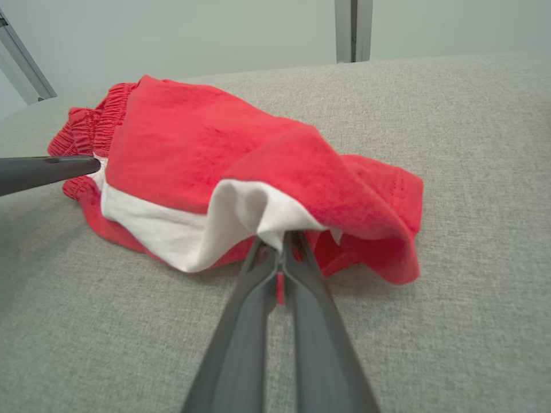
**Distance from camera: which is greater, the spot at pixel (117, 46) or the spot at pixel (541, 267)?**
spot at pixel (117, 46)

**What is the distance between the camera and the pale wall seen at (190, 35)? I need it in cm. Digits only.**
73.5

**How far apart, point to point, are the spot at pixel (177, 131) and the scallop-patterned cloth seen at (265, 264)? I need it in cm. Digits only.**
Scallop-patterned cloth not visible

